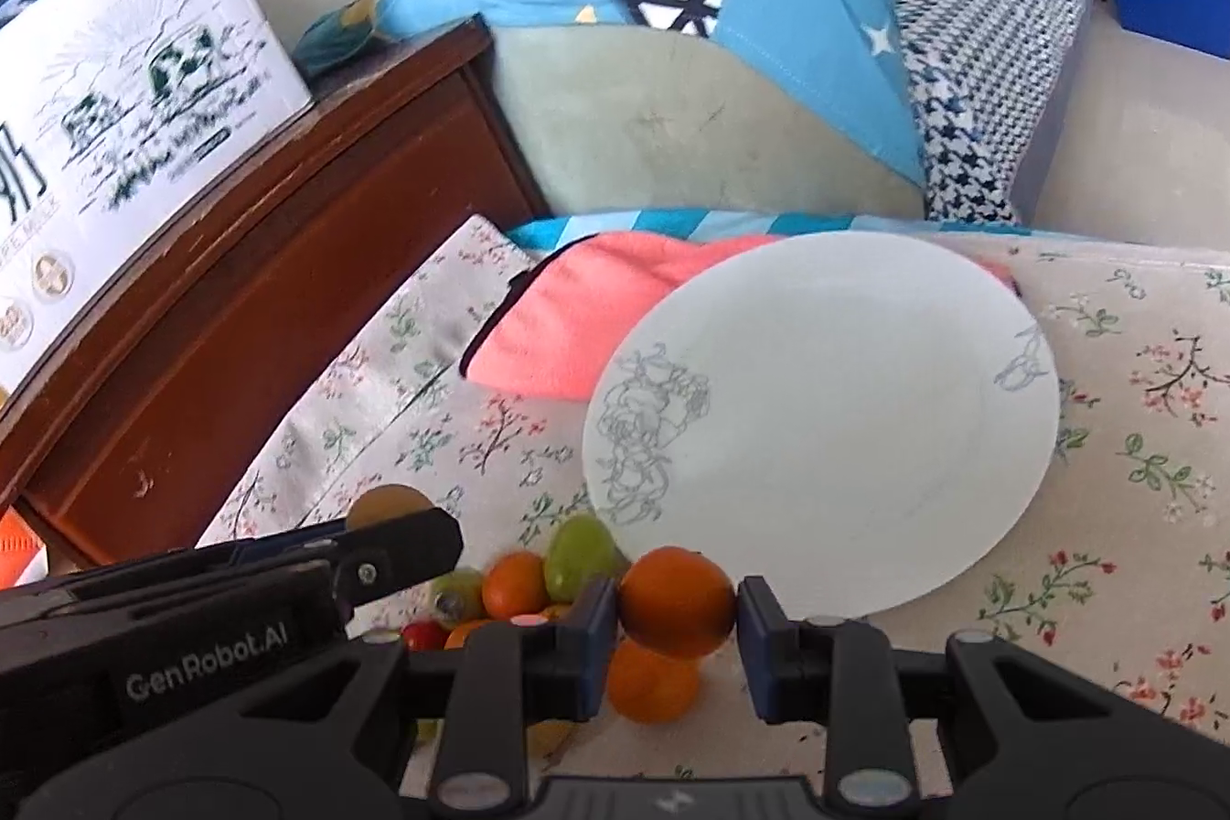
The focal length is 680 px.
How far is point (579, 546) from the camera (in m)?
0.254
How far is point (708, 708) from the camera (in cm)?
22.2
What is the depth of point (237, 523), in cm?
35.7
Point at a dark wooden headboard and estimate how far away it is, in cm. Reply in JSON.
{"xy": [151, 407], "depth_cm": 32.9}
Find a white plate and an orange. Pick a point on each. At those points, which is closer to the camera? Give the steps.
White plate: at (831, 415), depth ≈ 28.6 cm
Orange: at (679, 609), depth ≈ 13.4 cm
Comparison: 13.4 < 28.6
Answer: orange
